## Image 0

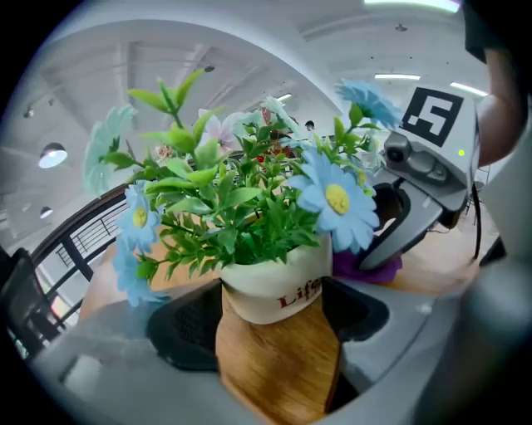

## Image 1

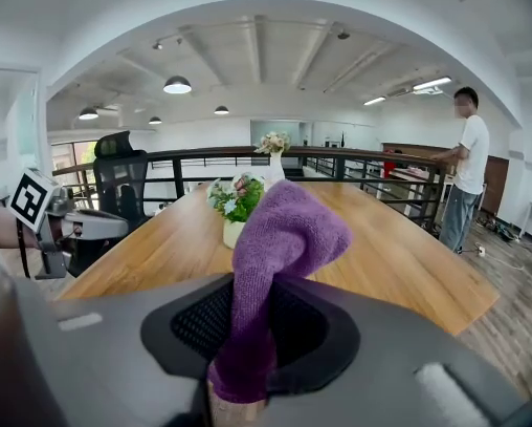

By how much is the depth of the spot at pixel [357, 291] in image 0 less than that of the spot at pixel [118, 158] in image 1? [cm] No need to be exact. 71 centimetres
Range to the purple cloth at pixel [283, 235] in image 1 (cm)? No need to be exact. 10 centimetres
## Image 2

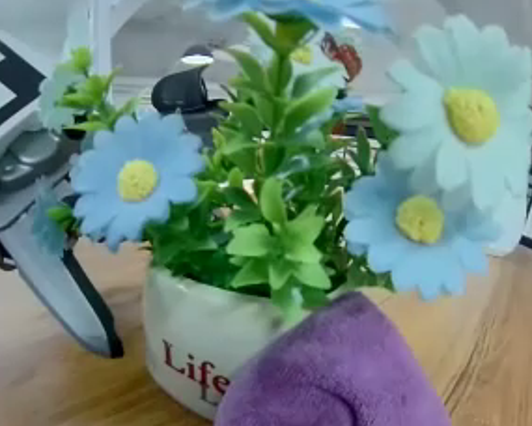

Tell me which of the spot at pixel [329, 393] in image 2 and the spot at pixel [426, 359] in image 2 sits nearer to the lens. The spot at pixel [329, 393] in image 2
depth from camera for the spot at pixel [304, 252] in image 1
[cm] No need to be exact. 11 centimetres
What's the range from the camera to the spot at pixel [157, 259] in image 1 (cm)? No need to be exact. 33 centimetres
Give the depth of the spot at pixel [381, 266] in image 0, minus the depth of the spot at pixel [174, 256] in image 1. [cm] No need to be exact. -25 centimetres
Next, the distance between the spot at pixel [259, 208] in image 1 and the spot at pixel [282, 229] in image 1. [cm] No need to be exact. 2 centimetres
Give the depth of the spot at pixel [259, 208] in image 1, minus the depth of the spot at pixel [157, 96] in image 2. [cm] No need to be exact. -111 centimetres
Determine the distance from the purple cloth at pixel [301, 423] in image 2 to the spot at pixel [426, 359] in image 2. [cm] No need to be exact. 15 centimetres
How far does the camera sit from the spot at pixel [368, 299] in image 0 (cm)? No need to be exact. 5 centimetres
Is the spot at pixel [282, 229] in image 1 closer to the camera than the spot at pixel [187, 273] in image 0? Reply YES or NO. YES
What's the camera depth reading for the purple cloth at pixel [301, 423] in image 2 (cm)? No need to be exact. 8 centimetres
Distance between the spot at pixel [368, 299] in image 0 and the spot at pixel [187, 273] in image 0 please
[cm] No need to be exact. 23 centimetres
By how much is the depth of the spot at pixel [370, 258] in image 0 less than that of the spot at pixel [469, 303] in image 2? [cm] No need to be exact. 16 centimetres
